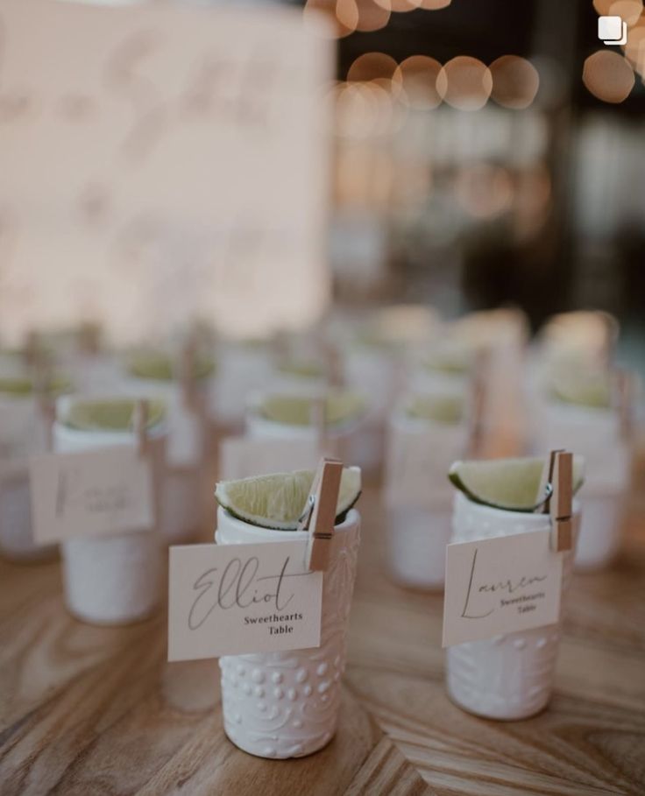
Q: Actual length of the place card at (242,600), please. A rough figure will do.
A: 5 centimetres.
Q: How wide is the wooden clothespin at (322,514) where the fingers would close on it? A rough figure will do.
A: 1 centimetre.
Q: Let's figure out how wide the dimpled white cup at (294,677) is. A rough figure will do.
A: 4 centimetres.
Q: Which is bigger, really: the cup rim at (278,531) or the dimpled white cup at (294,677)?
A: The dimpled white cup.
